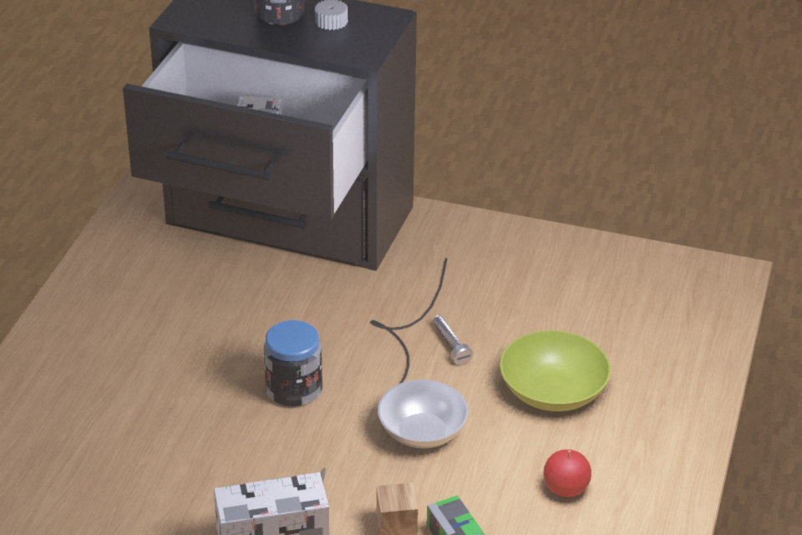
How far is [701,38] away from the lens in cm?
456.5

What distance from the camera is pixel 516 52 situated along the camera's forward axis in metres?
4.50

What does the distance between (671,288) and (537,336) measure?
266mm

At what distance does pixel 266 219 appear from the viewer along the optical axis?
267.7 centimetres

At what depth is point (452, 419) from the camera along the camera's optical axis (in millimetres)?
2462

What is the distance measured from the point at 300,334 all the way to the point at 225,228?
0.36 metres

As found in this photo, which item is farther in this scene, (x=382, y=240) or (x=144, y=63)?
(x=144, y=63)

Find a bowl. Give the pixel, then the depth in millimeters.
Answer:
[555, 369], 2553 millimeters

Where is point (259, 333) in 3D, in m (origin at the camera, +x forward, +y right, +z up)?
(2.616, -0.203, -0.094)

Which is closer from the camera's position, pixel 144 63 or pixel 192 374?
pixel 192 374

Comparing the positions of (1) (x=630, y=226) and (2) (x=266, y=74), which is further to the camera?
(1) (x=630, y=226)

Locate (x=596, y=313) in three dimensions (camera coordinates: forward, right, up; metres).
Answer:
(2.659, 0.286, -0.066)

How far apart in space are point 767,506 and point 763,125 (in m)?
1.25

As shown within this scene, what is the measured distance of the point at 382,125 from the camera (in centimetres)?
259.3

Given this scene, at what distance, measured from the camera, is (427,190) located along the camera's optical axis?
4.04 meters

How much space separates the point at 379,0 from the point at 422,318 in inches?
86.23

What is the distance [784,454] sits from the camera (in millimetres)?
3401

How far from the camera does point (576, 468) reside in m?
2.33
